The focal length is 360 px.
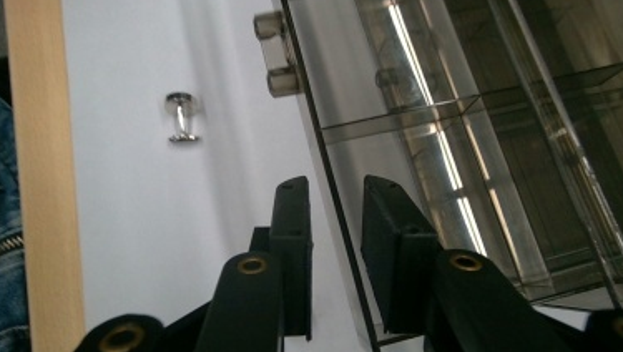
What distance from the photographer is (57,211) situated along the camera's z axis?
215 mm

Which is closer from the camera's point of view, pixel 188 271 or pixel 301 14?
pixel 188 271

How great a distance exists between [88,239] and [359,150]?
16.3 cm

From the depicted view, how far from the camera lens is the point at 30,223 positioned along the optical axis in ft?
0.699

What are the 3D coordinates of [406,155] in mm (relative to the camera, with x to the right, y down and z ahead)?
(58, -13, 223)

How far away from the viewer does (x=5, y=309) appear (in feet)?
0.681

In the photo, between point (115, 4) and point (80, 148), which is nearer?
point (80, 148)

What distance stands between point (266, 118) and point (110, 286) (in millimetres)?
129

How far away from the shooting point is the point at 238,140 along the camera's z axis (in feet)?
0.718

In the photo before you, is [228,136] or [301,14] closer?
[228,136]

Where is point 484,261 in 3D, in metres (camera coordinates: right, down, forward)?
(0.034, 0.017, 0.071)

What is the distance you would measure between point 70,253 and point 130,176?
0.059m

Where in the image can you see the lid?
(344, 231)

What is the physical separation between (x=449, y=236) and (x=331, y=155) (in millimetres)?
82

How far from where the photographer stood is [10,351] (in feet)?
0.668

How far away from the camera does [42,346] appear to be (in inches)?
7.68

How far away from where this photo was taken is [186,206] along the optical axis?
20.5cm

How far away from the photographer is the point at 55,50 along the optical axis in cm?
24.3
